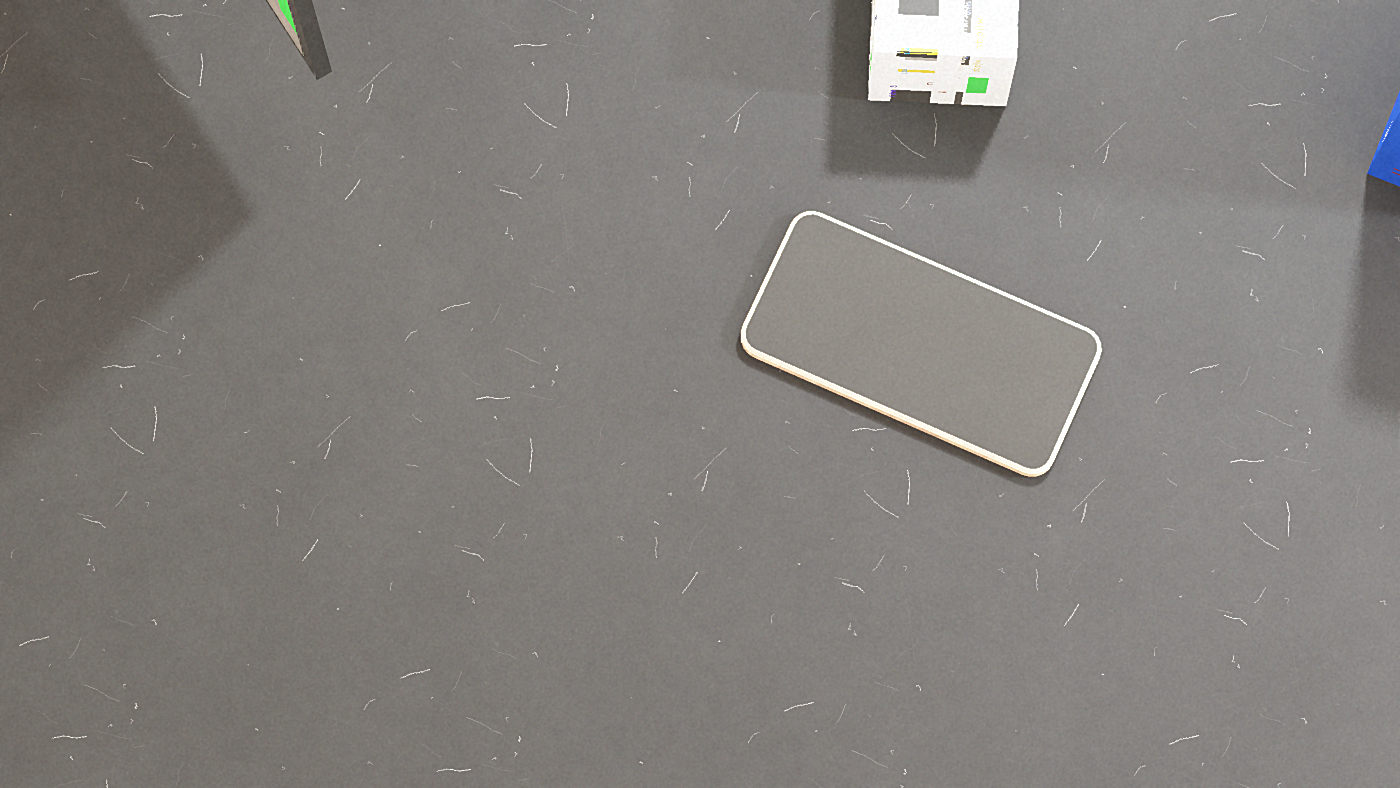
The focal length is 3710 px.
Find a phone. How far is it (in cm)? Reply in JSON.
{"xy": [921, 343], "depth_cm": 175.1}
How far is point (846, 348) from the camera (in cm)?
175.1
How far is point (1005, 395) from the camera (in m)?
1.744
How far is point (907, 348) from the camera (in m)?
1.751
